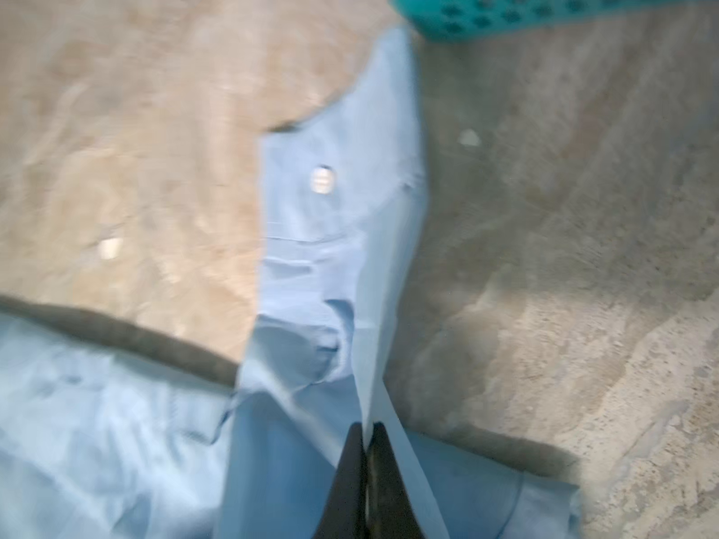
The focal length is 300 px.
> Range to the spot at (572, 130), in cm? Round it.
Maybe 13cm.
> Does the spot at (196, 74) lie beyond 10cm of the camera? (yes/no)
yes
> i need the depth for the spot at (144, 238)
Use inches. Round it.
Its depth is about 8in.
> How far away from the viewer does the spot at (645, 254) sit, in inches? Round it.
The depth is 5in.
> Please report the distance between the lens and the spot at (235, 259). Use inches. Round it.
7in or so.
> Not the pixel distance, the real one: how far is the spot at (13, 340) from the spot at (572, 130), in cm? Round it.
I get 37cm.
